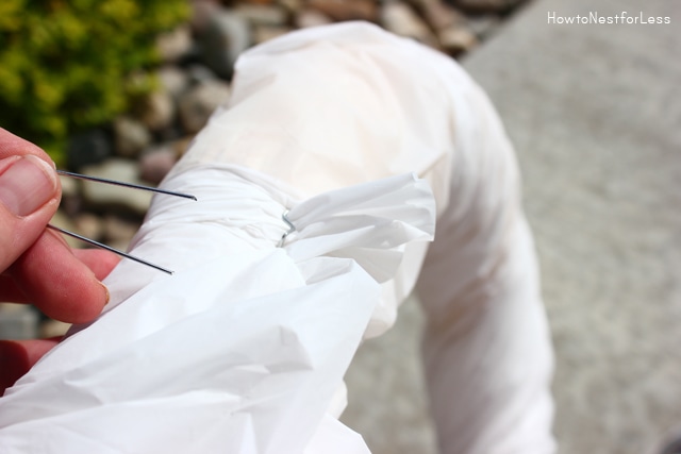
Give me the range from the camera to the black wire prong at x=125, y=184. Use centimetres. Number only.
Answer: 23.0
